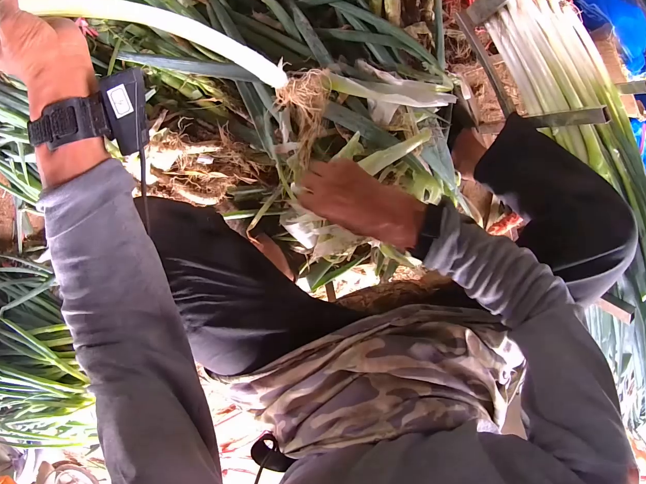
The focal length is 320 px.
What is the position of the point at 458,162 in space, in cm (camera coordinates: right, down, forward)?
(30.9, -17.2, 65.1)

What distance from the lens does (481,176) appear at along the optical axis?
1.962ft

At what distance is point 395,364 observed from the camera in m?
0.337

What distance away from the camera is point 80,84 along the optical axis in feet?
0.559

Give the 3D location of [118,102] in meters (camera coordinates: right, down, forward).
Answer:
(-0.150, -0.109, 0.187)

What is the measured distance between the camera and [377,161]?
0.530 meters

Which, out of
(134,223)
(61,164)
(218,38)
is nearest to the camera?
(61,164)

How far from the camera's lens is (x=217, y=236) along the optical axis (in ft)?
1.176

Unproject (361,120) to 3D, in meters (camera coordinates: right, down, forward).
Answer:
(0.077, -0.222, 0.555)

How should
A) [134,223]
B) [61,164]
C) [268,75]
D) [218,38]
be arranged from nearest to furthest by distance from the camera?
1. [61,164]
2. [134,223]
3. [218,38]
4. [268,75]

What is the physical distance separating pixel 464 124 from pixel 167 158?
648 mm

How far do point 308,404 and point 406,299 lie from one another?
0.749ft

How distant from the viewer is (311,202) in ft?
1.354

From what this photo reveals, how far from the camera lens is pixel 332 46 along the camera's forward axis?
1.860ft

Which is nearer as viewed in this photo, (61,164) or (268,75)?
(61,164)

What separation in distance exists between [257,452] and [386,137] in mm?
557

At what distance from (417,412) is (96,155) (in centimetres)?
40.7

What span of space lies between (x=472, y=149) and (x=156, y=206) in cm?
63.7

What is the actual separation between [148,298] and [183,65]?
1.601 feet

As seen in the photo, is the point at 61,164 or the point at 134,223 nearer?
the point at 61,164

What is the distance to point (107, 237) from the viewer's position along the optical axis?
8.21 inches

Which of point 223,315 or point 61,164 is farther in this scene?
point 223,315

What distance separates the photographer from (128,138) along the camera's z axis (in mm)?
204
